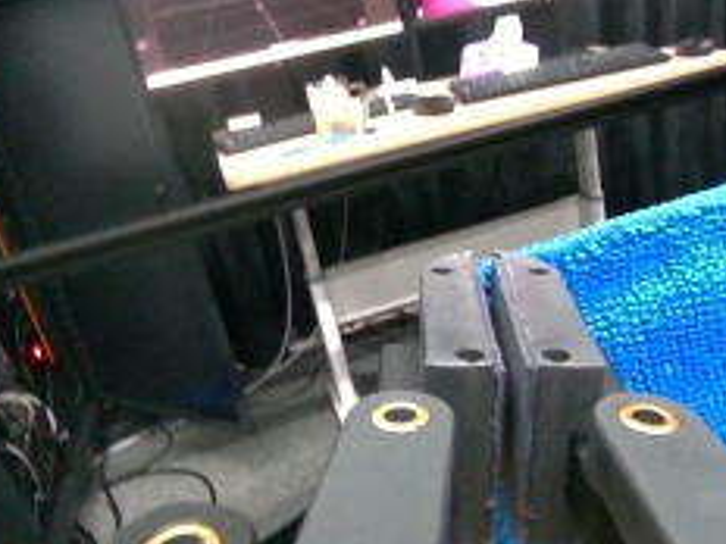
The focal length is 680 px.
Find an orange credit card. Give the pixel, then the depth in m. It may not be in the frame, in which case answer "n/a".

n/a

